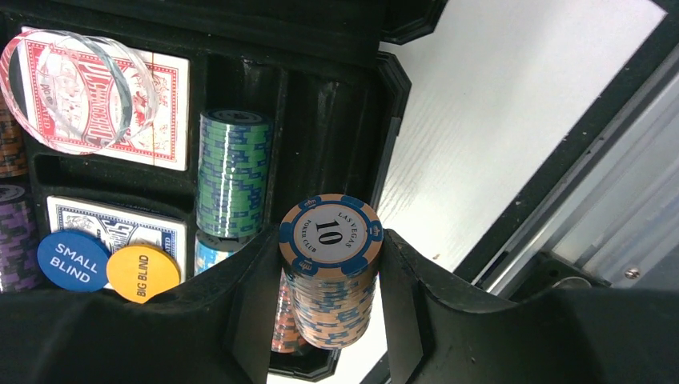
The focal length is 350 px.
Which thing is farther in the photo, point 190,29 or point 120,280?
point 120,280

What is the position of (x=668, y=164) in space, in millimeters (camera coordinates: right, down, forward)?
(215, -18, 223)

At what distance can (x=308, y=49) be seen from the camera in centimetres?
15.6

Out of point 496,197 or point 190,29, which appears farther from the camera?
point 496,197

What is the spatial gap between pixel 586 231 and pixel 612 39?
12.7 centimetres

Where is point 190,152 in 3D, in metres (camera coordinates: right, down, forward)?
(-0.088, -0.023, 0.208)

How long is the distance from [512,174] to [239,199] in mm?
176

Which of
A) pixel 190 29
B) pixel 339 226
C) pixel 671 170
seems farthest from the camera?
pixel 671 170

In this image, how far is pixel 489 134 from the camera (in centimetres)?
22.0

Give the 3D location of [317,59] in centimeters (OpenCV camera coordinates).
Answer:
(-0.9, -6.3, 16.7)

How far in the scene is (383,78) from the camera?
0.165 metres

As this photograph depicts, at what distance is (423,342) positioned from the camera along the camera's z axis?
0.074m

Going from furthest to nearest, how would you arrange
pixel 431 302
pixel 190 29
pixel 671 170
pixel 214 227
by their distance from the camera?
pixel 671 170 > pixel 214 227 > pixel 190 29 > pixel 431 302

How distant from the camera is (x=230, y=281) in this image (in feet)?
0.285

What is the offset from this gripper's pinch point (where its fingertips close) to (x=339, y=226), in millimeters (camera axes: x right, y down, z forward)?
(4, -5, -15)

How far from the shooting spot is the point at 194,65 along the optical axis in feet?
0.617

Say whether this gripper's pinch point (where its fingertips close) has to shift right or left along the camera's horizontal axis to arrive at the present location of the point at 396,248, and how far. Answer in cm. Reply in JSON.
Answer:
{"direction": "right", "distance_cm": 2.3}

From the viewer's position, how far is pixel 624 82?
0.207 m

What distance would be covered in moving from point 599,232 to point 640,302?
264 millimetres

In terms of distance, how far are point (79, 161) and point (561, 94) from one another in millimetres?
311

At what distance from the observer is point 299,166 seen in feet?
0.728

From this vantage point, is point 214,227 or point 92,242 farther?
point 92,242

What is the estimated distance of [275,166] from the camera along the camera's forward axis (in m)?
0.206

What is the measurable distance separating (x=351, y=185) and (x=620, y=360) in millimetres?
169

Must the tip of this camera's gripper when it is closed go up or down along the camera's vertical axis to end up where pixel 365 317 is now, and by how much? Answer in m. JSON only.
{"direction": "down", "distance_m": 0.037}

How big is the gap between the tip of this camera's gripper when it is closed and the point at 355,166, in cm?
5.7

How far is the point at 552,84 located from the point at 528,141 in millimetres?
36
